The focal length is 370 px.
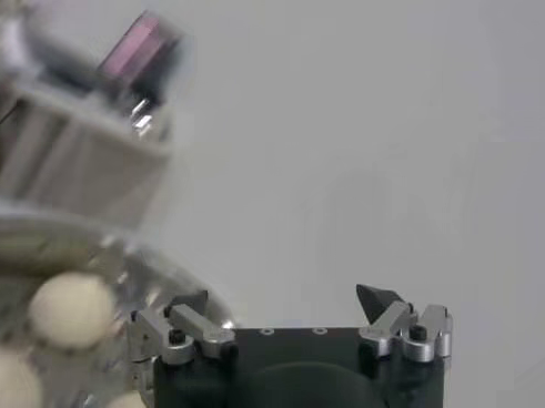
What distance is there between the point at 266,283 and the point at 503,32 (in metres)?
0.520

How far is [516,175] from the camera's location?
0.473 meters

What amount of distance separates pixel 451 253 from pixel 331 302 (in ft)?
0.589

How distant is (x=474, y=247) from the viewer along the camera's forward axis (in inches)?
18.61

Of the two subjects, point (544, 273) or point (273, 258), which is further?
point (273, 258)

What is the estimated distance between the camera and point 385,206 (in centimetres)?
55.3

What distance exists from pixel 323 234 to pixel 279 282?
10.6 cm

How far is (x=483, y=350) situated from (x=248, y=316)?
337 mm

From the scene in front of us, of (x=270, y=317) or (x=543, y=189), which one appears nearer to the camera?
(x=543, y=189)

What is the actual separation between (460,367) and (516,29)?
0.474 meters

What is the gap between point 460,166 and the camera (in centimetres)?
51.7

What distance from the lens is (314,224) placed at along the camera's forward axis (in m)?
0.603

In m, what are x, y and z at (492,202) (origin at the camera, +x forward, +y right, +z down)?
(0.479, 0.287, -0.002)

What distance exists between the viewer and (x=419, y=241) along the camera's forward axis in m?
0.511

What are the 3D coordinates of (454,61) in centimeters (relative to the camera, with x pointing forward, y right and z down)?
(56.9, 28.1, -22.0)

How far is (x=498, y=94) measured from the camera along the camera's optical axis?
517 millimetres

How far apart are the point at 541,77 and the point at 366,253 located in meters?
0.331

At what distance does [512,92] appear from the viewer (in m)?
0.508

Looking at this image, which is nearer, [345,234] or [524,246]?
[524,246]

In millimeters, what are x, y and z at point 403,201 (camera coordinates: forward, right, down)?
(542, 192, -4)

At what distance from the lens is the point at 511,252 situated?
450mm
